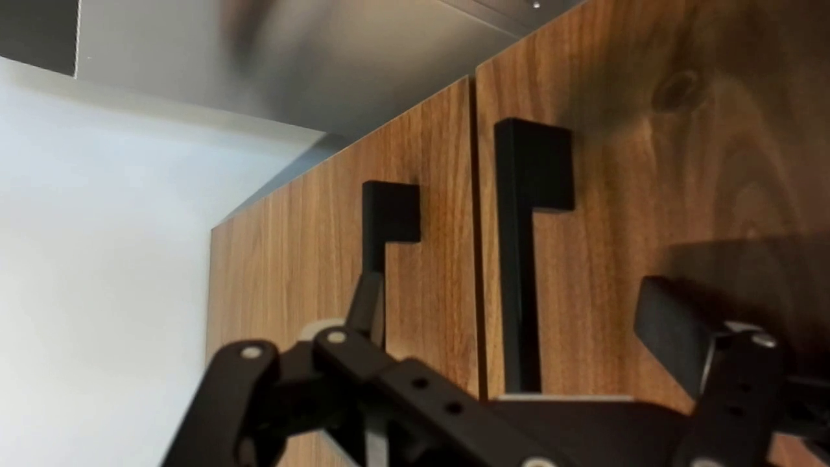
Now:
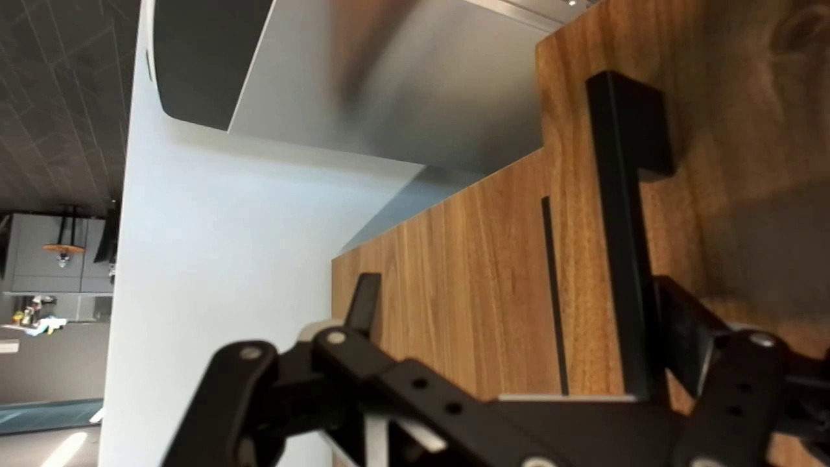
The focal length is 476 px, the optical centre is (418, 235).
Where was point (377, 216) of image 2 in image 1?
[269, 184]
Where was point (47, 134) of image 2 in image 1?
out of view
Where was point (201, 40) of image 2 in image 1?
out of view
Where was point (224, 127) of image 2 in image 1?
[69, 72]
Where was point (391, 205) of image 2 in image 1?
[285, 172]
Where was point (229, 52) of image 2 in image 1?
out of view
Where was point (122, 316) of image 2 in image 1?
out of view
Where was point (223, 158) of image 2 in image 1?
[82, 108]
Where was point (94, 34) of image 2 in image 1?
out of view
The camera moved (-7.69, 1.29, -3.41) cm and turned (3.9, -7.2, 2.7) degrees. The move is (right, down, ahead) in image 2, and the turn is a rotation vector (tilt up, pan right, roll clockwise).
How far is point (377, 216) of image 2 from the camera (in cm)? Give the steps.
In image 1: (269, 184)
Lens distortion: small
Corrected for the turn = (269, 184) rotated by (-3.9, 7.2, -2.7) degrees = (332, 223)
Shift in x = 332 - 377 = -45 px
Pixels from centre = 332 - 418 = -86 px
Depth = (focal length · move right - pixels from centre · move ahead) / shift = (476 · (-7.69) - (-86) · (-3.41)) / (-45) = (-3660.44 - 293.26) / (-45) = -3953.7 / (-45) = 87.9 cm
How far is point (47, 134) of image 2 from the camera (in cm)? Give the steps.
In image 1: out of view, so can't triangulate
Depth by eye ≈ 335.0 cm
